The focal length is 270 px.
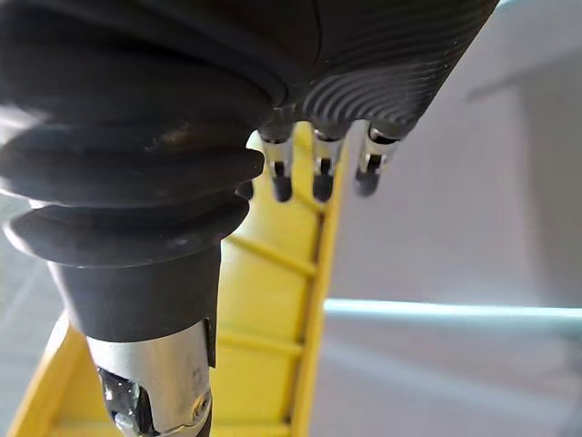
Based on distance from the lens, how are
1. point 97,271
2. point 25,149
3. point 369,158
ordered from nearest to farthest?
point 25,149 → point 97,271 → point 369,158

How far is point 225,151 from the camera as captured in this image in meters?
0.062

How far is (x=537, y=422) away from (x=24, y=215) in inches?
28.74

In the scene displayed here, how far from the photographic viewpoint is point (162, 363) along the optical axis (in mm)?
84

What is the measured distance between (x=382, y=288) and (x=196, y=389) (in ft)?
2.438

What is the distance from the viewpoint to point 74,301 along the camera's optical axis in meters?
0.075

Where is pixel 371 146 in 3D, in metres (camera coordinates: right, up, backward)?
(0.042, 0.039, -0.130)

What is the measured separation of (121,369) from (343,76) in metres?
0.106

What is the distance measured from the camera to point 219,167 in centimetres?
6.2

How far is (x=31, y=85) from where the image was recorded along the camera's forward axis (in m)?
0.041

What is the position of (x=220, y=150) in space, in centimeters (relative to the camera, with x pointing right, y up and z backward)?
(-1.4, 1.7, -6.1)

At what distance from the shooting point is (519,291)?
0.550 m

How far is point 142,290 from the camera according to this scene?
0.245 feet

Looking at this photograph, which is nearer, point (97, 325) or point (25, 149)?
point (25, 149)

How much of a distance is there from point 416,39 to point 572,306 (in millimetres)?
679

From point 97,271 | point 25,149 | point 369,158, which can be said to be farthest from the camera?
point 369,158

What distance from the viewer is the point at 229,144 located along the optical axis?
63mm

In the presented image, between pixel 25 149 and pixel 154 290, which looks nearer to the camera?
pixel 25 149

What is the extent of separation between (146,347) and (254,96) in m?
0.076

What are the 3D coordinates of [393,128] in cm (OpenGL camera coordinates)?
(4.1, 3.7, -10.2)

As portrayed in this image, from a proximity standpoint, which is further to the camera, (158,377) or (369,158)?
(369,158)

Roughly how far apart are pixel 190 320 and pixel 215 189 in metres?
0.045

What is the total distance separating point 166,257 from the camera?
0.213 feet
